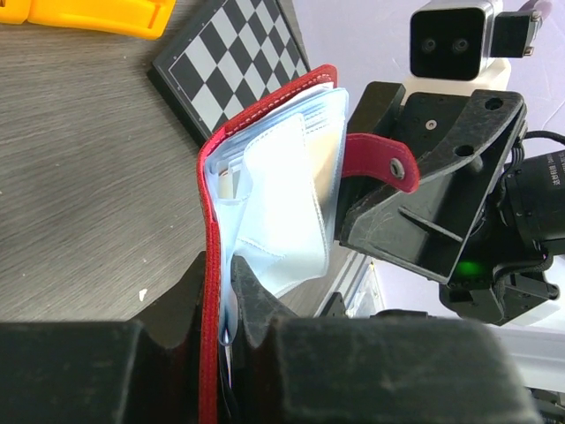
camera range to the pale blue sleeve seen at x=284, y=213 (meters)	0.147
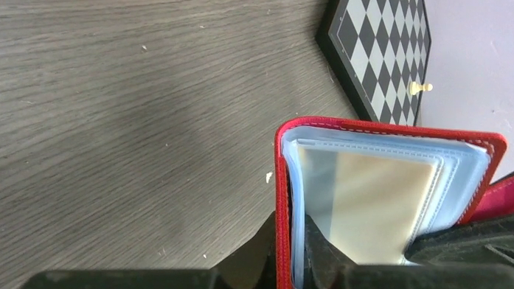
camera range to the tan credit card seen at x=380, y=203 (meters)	0.138
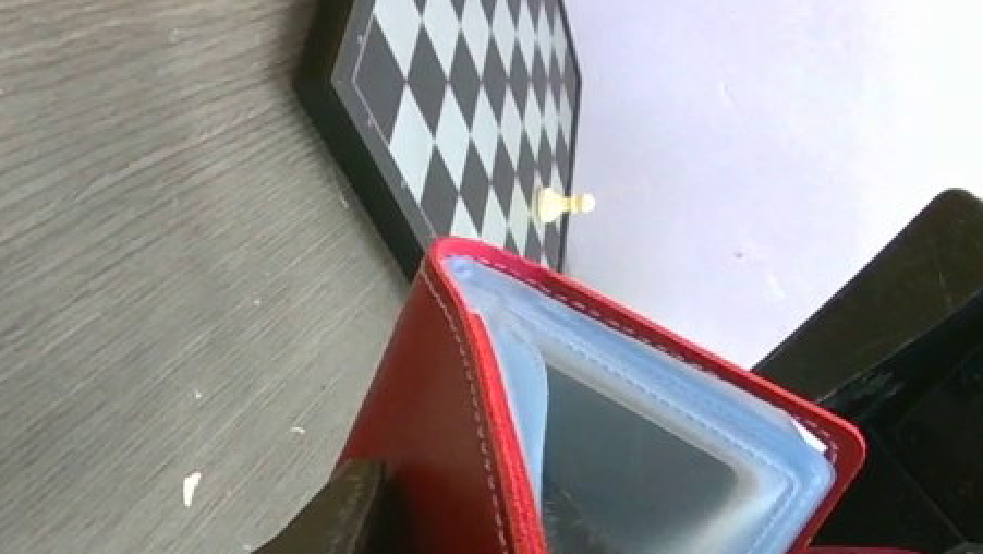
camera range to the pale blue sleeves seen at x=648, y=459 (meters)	0.143
